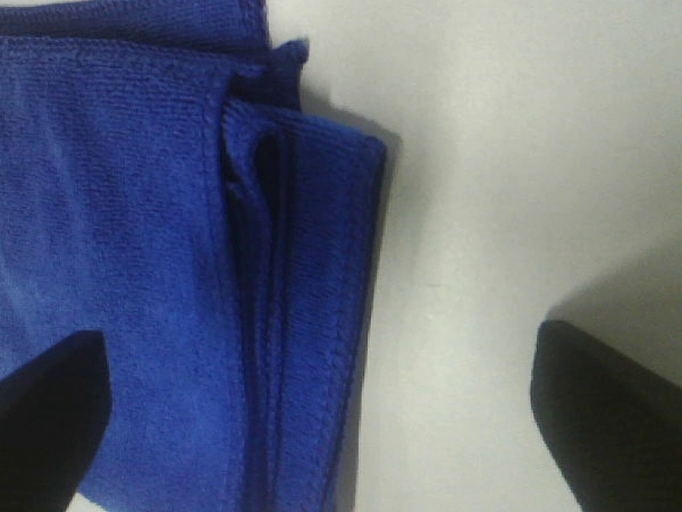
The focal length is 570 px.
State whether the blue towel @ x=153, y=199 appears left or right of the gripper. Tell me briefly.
That's left.
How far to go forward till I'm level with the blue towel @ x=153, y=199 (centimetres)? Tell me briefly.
The blue towel @ x=153, y=199 is 3.4 cm ahead.
